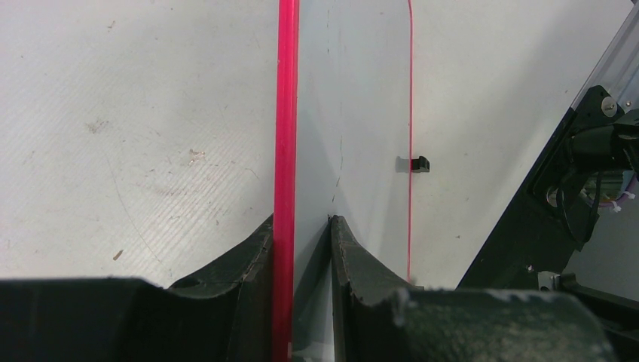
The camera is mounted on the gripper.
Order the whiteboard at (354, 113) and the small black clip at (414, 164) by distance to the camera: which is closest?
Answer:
The whiteboard, by the look of it.
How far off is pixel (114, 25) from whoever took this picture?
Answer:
The camera is 12.7 in from pixel (114, 25).
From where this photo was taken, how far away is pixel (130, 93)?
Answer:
Looks like 12.8 in.
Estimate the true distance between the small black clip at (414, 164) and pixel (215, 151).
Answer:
About 8.9 in, straight-line.
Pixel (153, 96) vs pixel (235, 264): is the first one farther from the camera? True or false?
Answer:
true
